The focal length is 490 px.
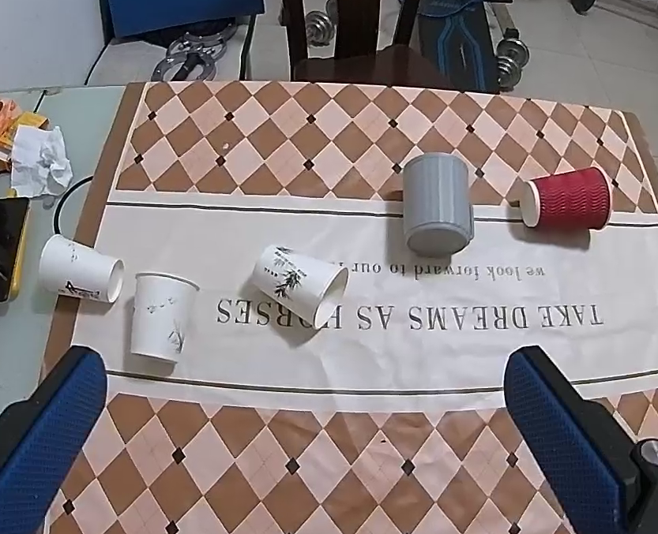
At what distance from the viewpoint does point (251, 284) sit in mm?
511

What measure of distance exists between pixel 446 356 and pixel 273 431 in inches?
7.44

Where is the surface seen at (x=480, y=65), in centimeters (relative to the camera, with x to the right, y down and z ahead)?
(52.2, -66.3, 148.0)

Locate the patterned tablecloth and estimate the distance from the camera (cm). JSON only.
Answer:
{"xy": [378, 462], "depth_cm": 43.7}

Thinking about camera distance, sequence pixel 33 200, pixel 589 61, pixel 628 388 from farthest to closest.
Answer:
pixel 589 61 > pixel 33 200 > pixel 628 388

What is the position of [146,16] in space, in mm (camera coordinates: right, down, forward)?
(-454, -615, 1030)

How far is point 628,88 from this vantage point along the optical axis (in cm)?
168.0

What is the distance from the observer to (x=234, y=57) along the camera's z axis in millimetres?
1050

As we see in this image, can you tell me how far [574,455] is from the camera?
3.31 inches

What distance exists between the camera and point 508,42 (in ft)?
5.200

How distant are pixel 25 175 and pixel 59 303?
200 mm

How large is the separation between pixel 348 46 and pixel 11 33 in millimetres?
756

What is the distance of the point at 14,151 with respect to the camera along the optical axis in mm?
547

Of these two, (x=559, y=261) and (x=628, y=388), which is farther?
(x=559, y=261)

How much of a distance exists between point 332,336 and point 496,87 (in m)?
1.304

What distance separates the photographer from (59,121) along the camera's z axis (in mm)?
600

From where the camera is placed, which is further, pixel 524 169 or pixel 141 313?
pixel 524 169

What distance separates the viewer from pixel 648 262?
548 millimetres
